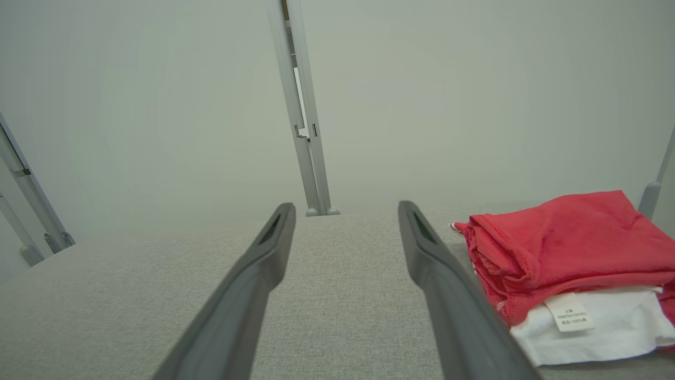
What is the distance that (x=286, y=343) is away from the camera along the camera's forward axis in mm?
252

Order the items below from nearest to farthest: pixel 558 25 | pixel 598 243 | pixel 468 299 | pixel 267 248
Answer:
pixel 468 299 < pixel 267 248 < pixel 598 243 < pixel 558 25

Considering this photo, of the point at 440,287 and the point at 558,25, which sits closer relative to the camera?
the point at 440,287

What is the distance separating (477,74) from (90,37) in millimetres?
1058

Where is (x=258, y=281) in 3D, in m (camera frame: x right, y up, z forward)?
(-0.023, -0.027, 0.076)

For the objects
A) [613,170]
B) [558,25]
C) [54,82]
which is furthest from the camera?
[54,82]

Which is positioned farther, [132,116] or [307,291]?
[132,116]

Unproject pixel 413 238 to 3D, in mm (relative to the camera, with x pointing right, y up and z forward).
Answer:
(26, -17, 87)

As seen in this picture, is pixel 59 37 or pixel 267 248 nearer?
pixel 267 248

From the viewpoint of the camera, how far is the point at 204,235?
495 mm

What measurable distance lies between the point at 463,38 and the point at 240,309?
2.424 ft

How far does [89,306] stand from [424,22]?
0.81 meters

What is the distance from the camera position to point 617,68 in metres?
0.58

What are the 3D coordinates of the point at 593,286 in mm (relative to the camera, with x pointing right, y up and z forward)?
(222, -85, 214)

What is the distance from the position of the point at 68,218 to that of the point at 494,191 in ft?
4.96

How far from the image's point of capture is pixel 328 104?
2.292ft

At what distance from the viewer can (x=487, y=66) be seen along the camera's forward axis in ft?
2.04

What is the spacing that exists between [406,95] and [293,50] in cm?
31.5

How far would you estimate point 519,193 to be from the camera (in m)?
0.73

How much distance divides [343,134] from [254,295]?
2.222 feet

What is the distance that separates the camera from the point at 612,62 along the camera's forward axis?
58.2 centimetres

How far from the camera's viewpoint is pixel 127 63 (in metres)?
0.72

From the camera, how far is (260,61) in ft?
2.24
